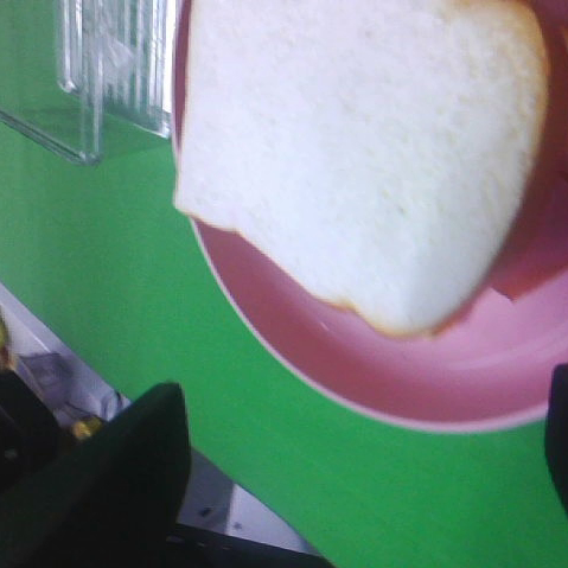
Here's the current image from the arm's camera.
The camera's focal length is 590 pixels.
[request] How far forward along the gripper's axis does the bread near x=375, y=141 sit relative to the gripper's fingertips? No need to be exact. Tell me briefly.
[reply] Roughly 6 centimetres ahead of the tips.
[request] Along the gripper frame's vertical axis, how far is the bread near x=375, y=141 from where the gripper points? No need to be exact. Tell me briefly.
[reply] Target offset 5 centimetres up.
